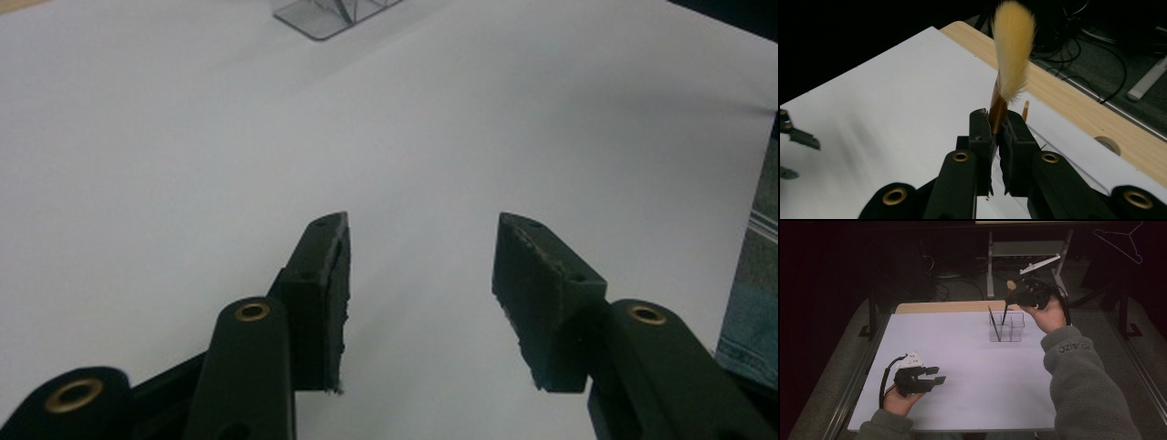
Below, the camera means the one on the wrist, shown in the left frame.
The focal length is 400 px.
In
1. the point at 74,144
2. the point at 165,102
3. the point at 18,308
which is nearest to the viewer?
the point at 18,308

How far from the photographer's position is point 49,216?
20.7 cm

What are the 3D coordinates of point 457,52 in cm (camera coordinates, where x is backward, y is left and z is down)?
(-33.5, -5.8, -14.2)

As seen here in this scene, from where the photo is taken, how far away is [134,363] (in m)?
0.172

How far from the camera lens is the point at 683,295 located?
8.85 inches

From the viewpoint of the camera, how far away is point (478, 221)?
9.36 inches

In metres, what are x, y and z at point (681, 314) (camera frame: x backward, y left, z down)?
(-0.218, -0.161, 0.052)

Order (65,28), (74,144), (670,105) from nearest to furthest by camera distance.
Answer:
(74,144) < (65,28) < (670,105)

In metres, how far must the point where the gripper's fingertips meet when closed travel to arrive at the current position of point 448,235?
0.119

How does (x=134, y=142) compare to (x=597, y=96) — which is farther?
(x=597, y=96)

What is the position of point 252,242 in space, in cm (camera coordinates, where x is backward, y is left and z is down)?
(-21.2, 7.3, 1.2)

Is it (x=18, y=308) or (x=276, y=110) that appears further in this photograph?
(x=276, y=110)

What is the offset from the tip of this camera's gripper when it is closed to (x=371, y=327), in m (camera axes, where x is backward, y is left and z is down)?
(-0.080, 0.018, 0.044)

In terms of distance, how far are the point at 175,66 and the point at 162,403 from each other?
288 mm

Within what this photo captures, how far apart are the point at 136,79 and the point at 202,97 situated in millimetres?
49

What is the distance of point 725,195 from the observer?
0.905ft

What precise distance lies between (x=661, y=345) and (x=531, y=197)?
0.203 m

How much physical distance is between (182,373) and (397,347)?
13.5 cm

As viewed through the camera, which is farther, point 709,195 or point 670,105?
point 670,105

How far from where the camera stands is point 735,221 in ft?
0.861

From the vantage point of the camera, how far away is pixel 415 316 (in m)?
0.199

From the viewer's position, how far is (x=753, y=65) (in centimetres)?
38.1

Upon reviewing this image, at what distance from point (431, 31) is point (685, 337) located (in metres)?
0.342

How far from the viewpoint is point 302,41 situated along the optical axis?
319 mm

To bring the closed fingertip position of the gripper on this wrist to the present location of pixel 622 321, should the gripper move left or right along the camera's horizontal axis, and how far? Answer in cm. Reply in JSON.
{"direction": "right", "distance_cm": 2.8}

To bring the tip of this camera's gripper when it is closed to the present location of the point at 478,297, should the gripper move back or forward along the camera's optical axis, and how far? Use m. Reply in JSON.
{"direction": "forward", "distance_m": 0.096}

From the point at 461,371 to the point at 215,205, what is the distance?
15.7cm
